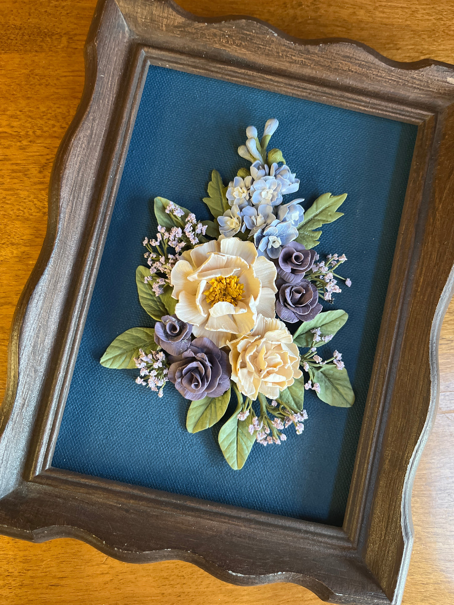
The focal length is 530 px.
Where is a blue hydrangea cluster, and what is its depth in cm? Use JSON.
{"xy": [263, 196], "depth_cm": 21.8}
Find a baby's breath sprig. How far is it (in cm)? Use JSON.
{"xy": [170, 241], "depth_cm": 22.0}
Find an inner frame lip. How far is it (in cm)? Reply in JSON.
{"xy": [100, 230], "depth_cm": 21.9}
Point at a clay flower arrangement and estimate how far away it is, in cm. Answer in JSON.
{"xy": [241, 305], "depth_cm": 20.9}
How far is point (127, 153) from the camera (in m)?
0.23
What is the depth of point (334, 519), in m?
0.22
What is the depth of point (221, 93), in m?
0.23
